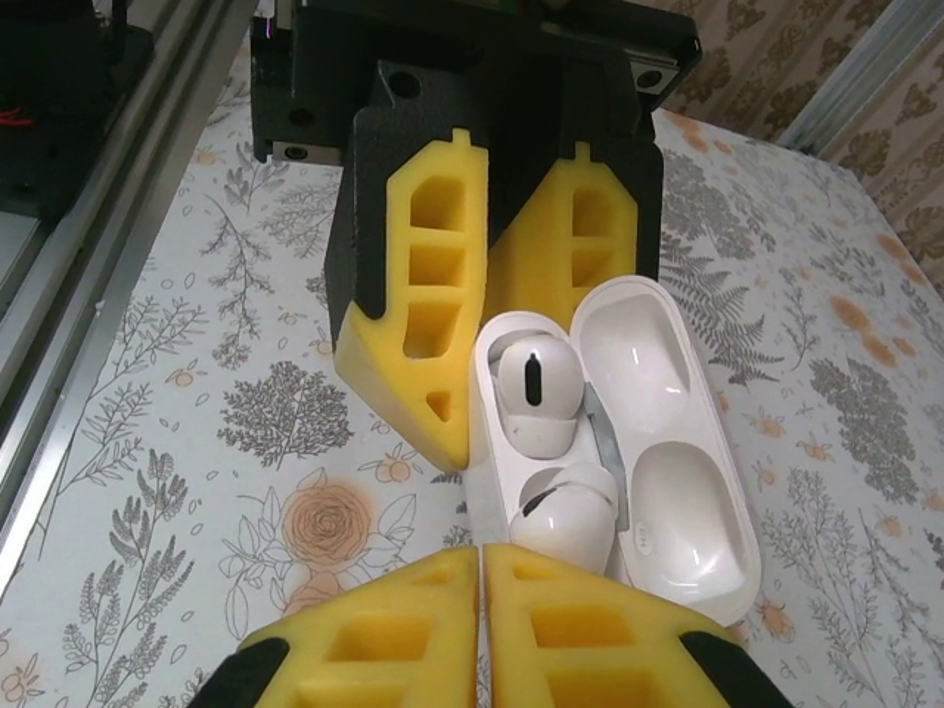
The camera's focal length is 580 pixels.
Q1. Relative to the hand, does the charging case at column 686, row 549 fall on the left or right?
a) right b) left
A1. a

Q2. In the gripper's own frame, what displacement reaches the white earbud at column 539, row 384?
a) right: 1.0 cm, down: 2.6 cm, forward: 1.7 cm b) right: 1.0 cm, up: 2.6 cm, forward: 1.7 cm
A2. b

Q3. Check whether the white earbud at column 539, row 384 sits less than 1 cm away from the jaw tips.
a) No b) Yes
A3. a

